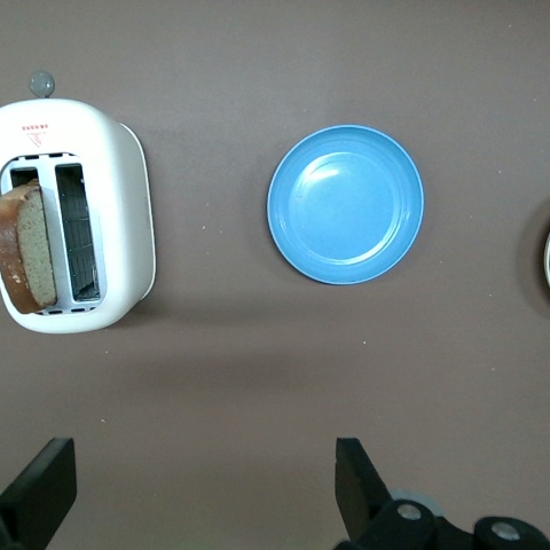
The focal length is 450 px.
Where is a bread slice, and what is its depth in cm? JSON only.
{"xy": [18, 218], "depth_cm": 35.3}
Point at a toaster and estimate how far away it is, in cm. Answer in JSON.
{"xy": [85, 157], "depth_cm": 40.5}
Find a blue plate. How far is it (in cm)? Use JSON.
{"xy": [344, 201], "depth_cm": 57.1}
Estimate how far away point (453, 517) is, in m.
0.66
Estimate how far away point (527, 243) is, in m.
0.59
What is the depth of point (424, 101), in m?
0.56
